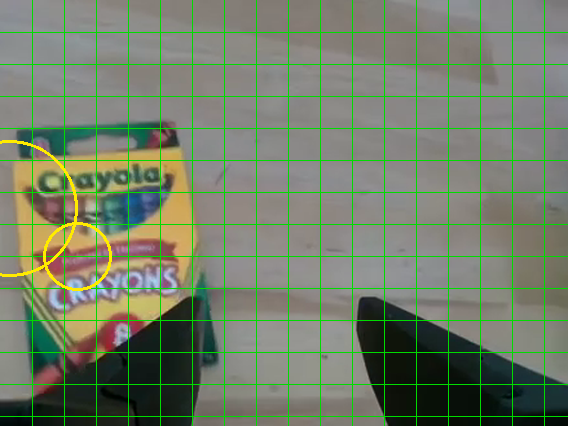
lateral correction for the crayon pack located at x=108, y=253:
left
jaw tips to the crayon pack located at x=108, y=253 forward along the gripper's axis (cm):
7.0
